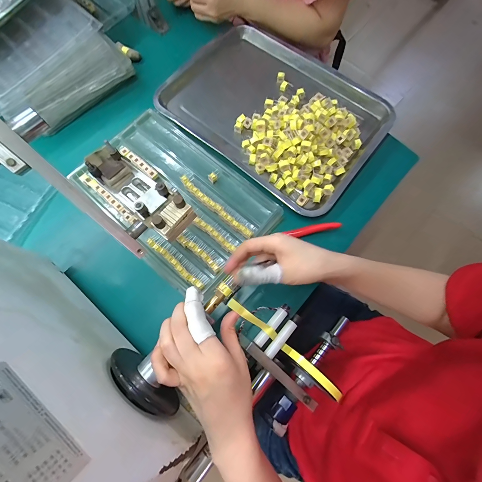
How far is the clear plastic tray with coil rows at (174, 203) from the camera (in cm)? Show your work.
Endpoints: (90, 153), (225, 278)
Physical size ≈ 31.5 cm
Size in the image = √((225 − 90)² + (278 − 153)²) = 184 px
Focal length ≈ 260 px
Depth = focal length × physical size / size in the image = 260 × 31.5 / 184 = 44.5 cm
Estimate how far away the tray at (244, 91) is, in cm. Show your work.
Endpoints: (197, 51), (358, 170)
Physical size ≈ 37.3 cm
Size in the image = √((358 − 197)² + (170 − 51)²) = 200 px
Depth = focal length × physical size / size in the image = 260 × 37.3 / 200 = 48.5 cm
